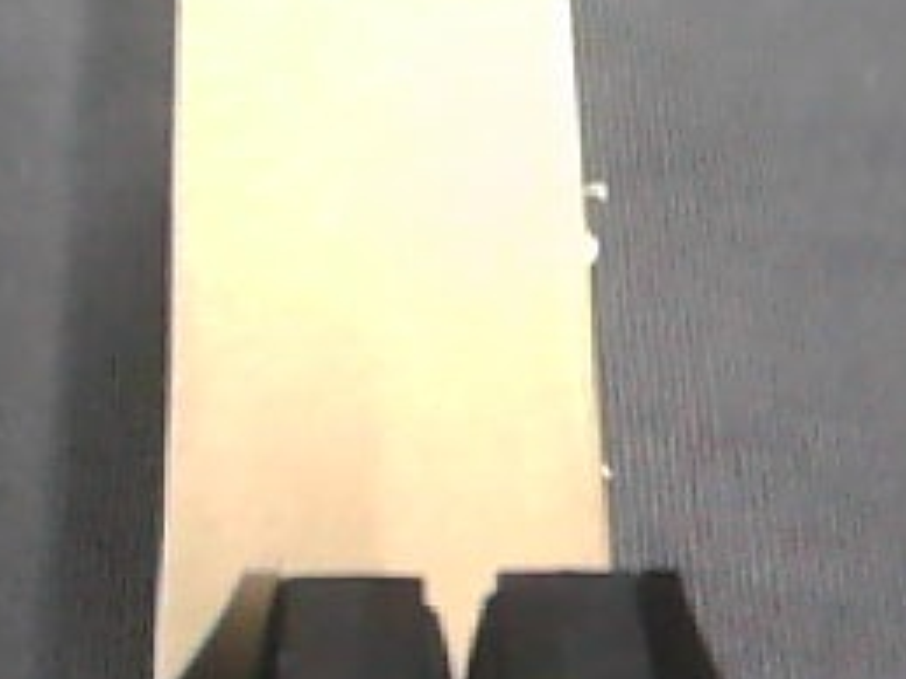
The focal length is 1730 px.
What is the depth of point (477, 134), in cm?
22.8
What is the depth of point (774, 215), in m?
0.397
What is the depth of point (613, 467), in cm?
37.0
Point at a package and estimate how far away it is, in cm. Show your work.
Location: (372, 61)
Opposite edges: (176, 80), (575, 80)
Size in the image = 575 - 176 = 399 px
Physical size ≈ 5.4 cm
Distance from the camera = focal length × physical size / size in the image = 1730 × 5.4 / 399 = 23.4 cm
